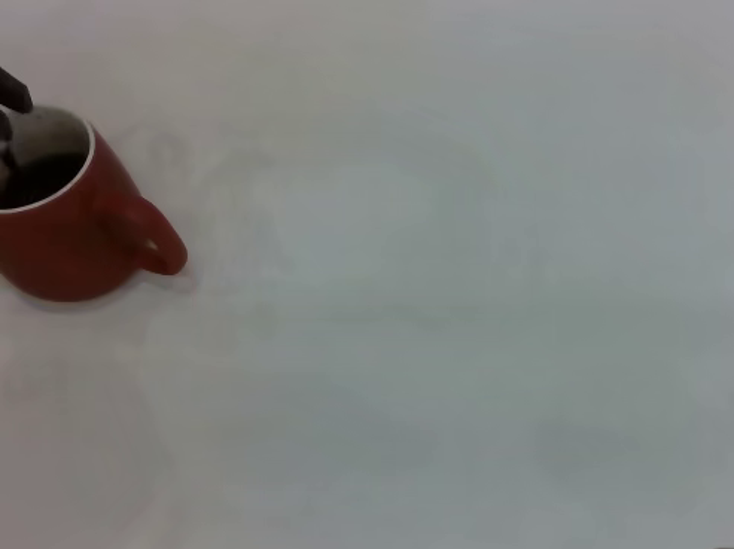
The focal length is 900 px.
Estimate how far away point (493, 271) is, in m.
0.57
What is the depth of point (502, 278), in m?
0.57
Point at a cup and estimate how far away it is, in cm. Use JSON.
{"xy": [67, 223], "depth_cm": 50.7}
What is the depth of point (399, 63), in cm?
65.3
